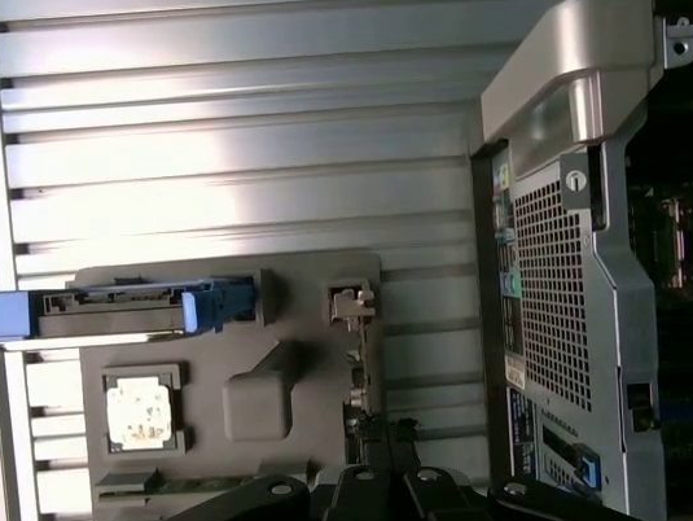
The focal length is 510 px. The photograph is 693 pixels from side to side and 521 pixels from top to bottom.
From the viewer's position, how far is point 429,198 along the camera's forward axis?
0.371 metres

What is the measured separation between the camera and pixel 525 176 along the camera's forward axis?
0.294m

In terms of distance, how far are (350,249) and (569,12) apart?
8.18 inches

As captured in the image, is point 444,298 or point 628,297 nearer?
point 628,297

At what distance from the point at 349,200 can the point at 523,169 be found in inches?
4.99

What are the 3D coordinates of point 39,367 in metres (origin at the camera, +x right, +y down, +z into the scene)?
(-0.225, 0.078, 0.372)

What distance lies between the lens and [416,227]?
37.1 cm

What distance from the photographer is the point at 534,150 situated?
0.920 feet

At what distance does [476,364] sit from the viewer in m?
0.367

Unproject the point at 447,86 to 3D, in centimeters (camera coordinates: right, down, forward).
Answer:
(7.3, -12.5, 37.2)

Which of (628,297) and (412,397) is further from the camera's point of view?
(412,397)

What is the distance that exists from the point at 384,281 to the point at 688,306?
215 millimetres

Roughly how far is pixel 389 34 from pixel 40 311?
0.951ft

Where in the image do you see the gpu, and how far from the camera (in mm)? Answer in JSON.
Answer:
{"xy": [362, 405], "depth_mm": 286}

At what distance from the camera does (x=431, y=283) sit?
370mm

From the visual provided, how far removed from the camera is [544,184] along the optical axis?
0.874ft

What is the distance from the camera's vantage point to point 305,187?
373 mm
